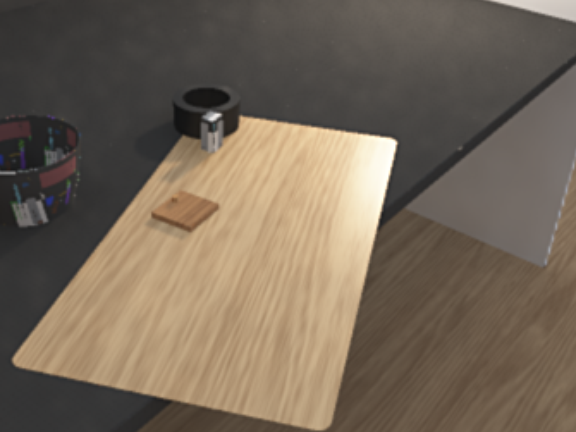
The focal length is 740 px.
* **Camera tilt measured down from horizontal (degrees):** 35
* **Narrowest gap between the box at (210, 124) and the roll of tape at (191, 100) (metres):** 0.01
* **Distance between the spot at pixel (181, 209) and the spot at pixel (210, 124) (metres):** 0.17
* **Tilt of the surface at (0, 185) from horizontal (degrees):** 83
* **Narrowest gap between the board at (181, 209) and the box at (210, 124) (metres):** 0.12
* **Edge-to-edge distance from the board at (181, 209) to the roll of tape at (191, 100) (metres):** 0.16
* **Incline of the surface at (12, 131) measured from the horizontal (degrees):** 83
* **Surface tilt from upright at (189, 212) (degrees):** 89
